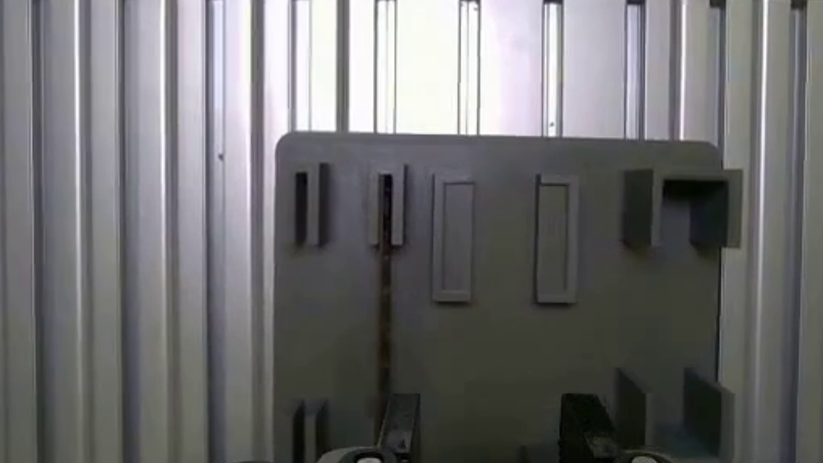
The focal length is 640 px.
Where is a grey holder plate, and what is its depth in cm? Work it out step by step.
Pixel: (555, 261)
Edge pixels: (276, 354), (716, 363)
Apparent size = sqrt((716 - 276)^2 + (363 - 354)^2) = 440 px
Actual size ≈ 20.6 cm
Depth = focal length * actual size / apparent size = 640 * 20.6 / 440 = 30.0 cm
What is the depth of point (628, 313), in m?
0.298
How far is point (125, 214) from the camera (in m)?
0.299
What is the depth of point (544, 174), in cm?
28.8
